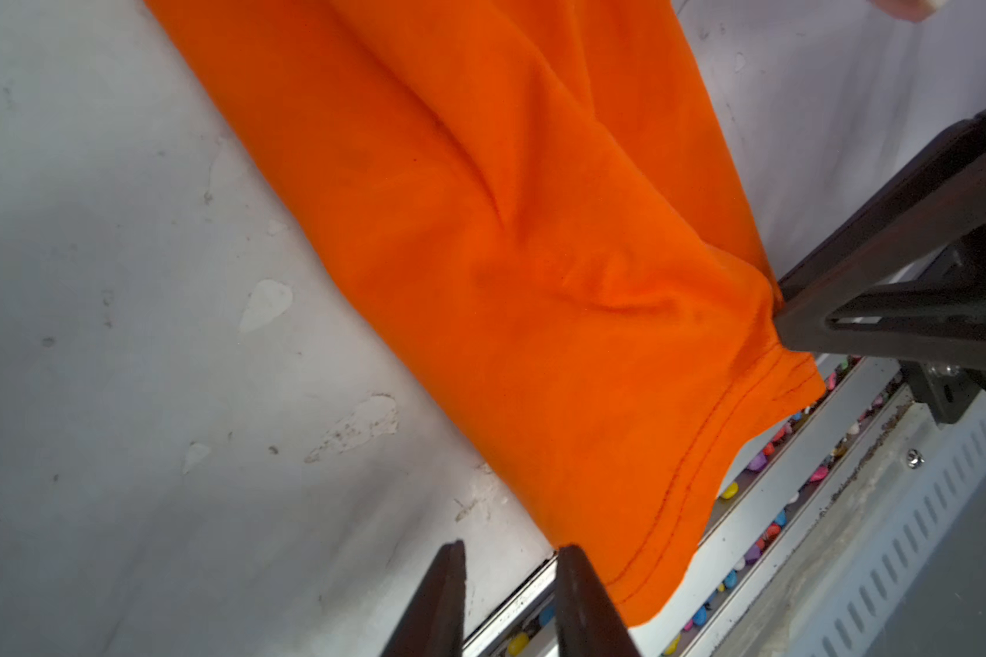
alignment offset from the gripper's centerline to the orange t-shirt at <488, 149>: 0.9cm left / 8.4cm up.
